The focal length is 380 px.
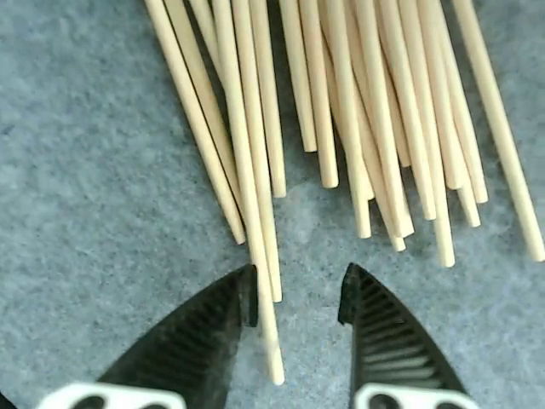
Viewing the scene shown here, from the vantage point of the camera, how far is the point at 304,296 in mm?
156

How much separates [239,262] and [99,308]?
2.35 inches

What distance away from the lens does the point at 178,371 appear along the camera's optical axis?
3.26 inches

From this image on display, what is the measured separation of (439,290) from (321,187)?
0.065 metres

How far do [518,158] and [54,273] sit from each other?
18.3 cm

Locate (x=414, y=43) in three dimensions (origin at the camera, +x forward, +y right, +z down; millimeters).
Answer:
(132, 45, -56)

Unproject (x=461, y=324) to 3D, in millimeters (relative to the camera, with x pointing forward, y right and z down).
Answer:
(160, 75, 49)

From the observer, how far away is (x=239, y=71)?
137 mm

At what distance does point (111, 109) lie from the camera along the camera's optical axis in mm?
139

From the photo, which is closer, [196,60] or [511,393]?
[196,60]

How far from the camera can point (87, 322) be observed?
0.510 ft

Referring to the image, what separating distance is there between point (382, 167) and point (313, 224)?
34 mm

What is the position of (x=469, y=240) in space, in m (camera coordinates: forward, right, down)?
(0.153, 0.074, 0.014)

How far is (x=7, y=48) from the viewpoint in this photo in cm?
13.3

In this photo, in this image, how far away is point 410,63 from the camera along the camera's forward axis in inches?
5.31

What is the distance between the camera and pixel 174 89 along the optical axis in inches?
5.44

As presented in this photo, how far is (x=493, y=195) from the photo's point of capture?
14.9 cm

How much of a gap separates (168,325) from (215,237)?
0.192 feet

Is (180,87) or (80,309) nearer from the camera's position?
(180,87)

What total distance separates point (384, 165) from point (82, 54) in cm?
11.4
